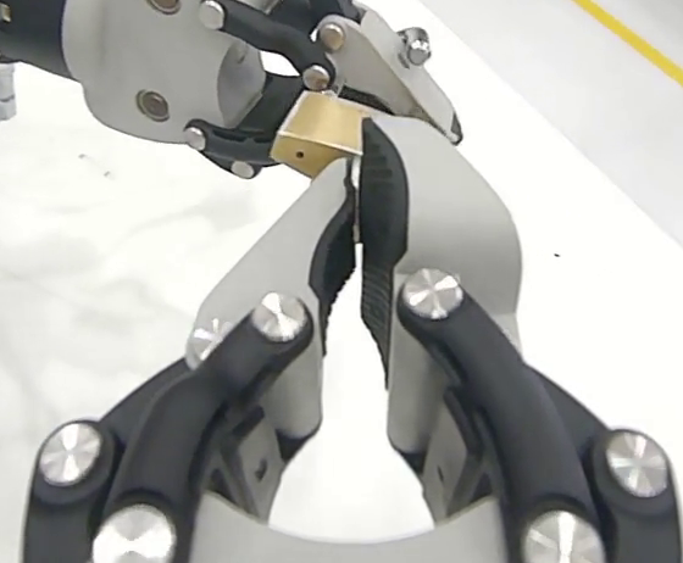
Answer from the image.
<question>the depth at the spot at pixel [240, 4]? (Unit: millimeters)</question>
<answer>147</answer>
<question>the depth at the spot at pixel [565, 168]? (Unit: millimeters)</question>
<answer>460</answer>
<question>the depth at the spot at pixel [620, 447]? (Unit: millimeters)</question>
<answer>78</answer>
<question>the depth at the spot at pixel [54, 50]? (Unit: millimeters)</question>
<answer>169</answer>
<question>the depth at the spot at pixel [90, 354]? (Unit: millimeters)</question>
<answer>319</answer>
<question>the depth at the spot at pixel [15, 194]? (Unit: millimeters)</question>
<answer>358</answer>
